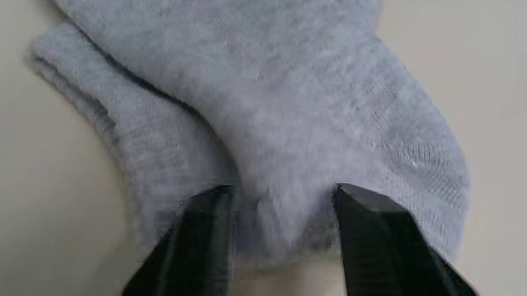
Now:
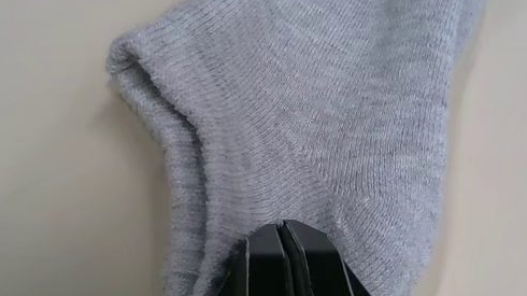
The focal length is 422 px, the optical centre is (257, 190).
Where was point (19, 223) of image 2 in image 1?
out of view
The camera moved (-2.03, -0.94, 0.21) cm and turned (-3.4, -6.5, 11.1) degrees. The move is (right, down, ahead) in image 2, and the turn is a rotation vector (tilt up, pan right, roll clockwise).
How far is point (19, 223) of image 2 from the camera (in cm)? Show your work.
Same point in image 1: out of view, so can't triangulate
Estimated depth: about 10.3 cm
